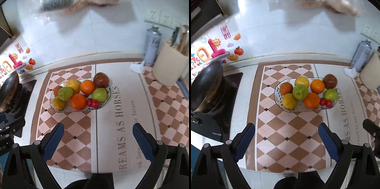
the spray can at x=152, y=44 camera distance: 330 mm.
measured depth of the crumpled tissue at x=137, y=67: 437 mm.
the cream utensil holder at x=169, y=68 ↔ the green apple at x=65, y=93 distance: 459 mm.
